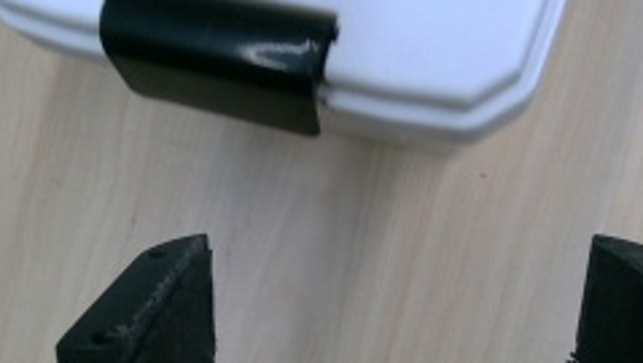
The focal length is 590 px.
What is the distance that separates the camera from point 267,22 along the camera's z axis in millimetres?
165

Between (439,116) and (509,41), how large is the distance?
0.026m

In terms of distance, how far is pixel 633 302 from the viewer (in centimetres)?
8.4

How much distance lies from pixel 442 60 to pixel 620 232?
0.561ft

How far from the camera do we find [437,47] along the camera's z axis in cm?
15.5

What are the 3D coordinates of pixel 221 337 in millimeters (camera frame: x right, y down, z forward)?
(-53, 83, 307)

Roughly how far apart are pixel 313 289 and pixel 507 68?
179mm

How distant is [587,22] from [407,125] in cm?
17.2

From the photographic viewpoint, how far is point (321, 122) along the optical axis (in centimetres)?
18.3

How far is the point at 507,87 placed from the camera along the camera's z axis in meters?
0.155

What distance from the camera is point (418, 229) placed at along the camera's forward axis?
0.292 meters

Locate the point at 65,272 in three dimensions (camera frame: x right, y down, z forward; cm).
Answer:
(-14.3, 5.2, 33.1)

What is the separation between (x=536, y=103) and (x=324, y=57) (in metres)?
0.164

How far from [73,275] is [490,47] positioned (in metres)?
0.269

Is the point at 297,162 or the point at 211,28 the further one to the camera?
the point at 297,162

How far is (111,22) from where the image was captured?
0.577ft

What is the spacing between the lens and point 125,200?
328mm

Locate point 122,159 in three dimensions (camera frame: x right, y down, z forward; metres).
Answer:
(-0.110, -0.011, 0.331)

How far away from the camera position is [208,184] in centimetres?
31.8

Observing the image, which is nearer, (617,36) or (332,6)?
(332,6)

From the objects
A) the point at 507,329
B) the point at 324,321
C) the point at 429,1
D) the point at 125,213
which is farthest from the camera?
the point at 125,213

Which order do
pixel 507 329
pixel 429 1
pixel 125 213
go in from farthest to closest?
pixel 125 213 → pixel 507 329 → pixel 429 1

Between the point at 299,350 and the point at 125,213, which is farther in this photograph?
the point at 125,213
